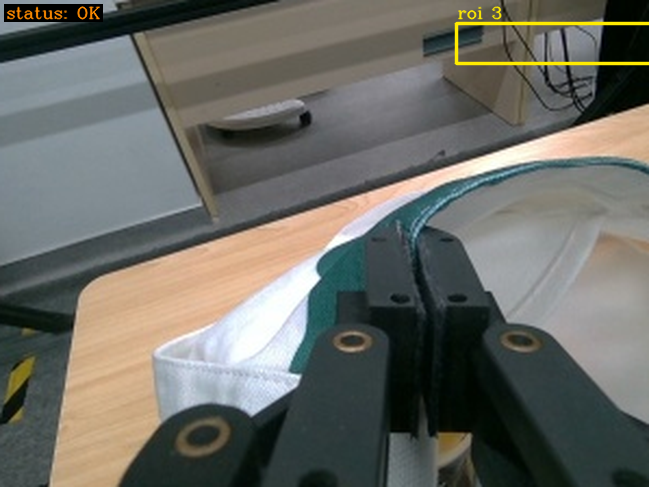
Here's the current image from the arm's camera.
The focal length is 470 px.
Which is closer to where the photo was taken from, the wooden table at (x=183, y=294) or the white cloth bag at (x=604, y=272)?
The white cloth bag

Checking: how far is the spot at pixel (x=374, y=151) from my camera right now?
1.77 meters

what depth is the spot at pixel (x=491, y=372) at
0.07 meters

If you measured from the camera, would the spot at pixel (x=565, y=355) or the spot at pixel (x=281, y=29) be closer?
The spot at pixel (x=565, y=355)

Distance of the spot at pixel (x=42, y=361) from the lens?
1.26 meters

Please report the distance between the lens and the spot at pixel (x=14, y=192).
1.37 meters

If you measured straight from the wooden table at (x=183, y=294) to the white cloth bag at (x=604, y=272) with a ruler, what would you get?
0.37 meters

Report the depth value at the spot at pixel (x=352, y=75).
1.47 meters

